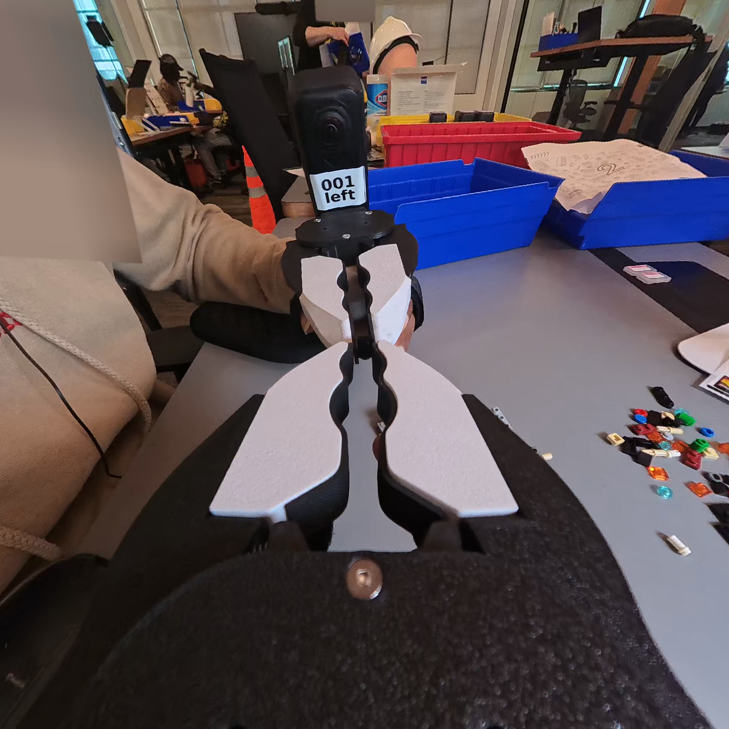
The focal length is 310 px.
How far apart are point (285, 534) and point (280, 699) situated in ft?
0.075

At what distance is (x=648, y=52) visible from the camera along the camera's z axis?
216.7 centimetres

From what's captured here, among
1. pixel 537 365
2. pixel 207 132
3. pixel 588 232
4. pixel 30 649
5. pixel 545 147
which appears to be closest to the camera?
pixel 30 649

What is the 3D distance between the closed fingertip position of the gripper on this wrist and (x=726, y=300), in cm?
52.7

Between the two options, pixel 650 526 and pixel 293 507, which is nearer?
pixel 293 507

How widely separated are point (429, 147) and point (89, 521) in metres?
0.811

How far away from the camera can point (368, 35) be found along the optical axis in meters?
4.219

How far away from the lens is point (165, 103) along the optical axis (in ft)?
11.261

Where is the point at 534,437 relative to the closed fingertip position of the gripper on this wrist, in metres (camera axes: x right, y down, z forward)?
(0.138, 0.067, 0.103)

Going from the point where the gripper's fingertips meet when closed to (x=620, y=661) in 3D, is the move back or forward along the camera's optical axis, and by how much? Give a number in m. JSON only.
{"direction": "back", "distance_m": 0.102}

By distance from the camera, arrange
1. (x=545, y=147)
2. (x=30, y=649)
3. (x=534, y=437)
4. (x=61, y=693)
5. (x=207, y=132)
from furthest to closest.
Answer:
(x=207, y=132) → (x=545, y=147) → (x=534, y=437) → (x=30, y=649) → (x=61, y=693)

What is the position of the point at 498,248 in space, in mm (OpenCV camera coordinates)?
(221, -192, 504)

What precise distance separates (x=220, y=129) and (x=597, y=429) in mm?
4833

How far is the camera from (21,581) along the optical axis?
17.7cm

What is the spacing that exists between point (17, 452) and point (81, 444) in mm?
35

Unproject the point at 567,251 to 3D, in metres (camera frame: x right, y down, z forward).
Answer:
(0.336, -0.188, 0.508)

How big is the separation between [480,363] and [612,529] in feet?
0.535

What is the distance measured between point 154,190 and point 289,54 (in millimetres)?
2661

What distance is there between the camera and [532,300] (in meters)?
0.401

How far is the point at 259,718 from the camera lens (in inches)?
1.46

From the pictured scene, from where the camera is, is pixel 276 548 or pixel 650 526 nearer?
pixel 276 548

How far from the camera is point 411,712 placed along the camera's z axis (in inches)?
1.48

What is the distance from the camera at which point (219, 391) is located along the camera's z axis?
0.965 feet

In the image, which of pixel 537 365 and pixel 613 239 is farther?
pixel 613 239

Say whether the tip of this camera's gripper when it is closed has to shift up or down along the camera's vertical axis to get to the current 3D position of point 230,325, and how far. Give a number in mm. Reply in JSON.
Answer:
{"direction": "up", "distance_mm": 35}

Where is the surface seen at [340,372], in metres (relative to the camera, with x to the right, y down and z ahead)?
(-0.008, 0.003, 0.107)

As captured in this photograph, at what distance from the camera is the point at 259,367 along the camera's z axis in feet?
1.043
